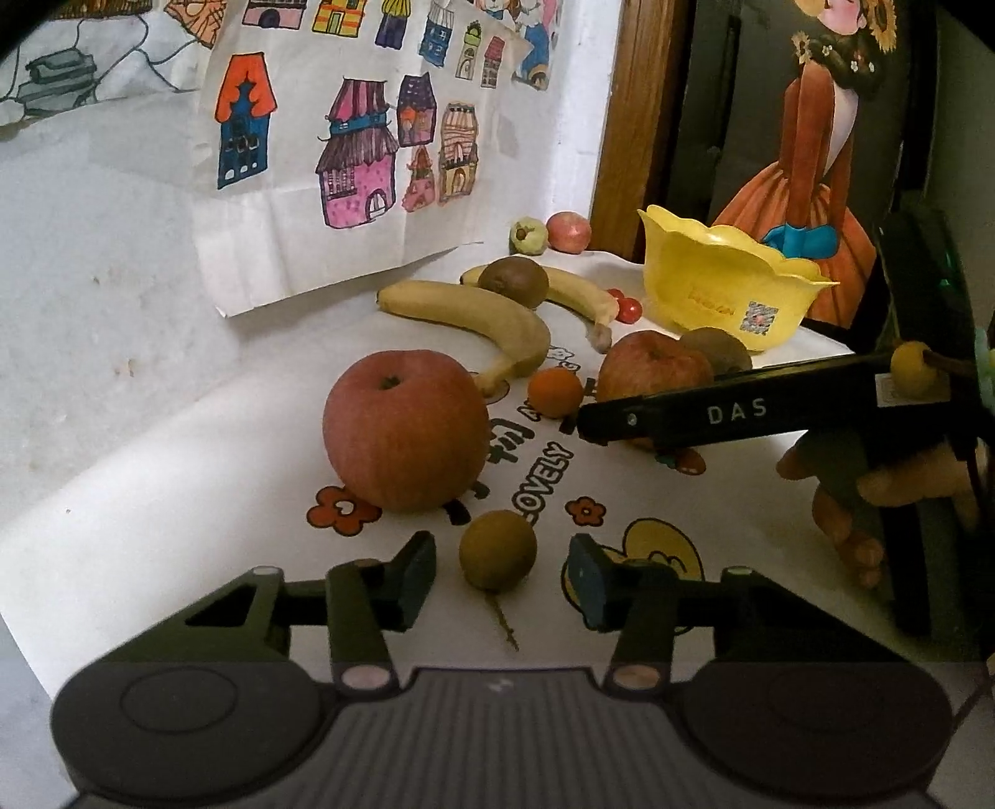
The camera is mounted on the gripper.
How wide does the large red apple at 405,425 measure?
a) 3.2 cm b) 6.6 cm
b) 6.6 cm
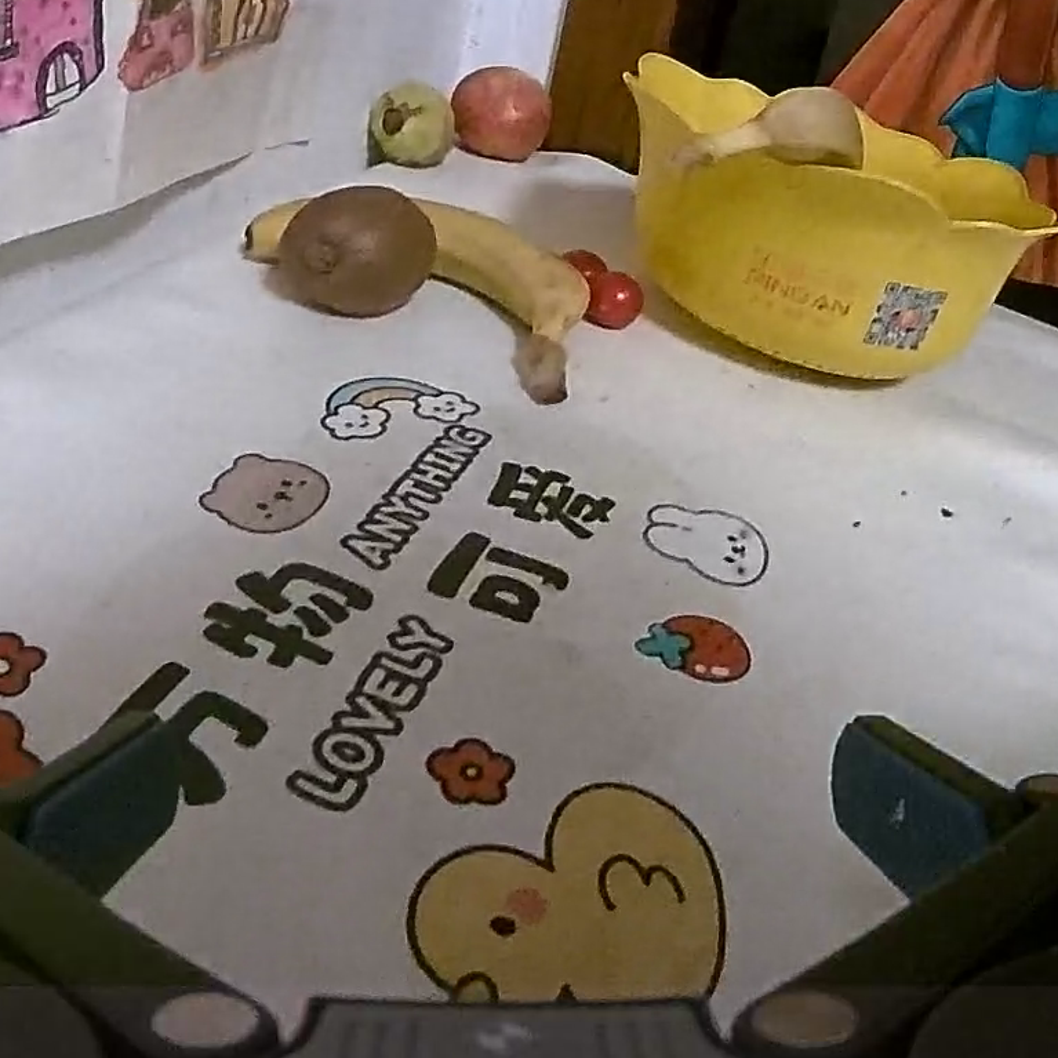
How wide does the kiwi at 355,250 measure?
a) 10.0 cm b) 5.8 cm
b) 5.8 cm
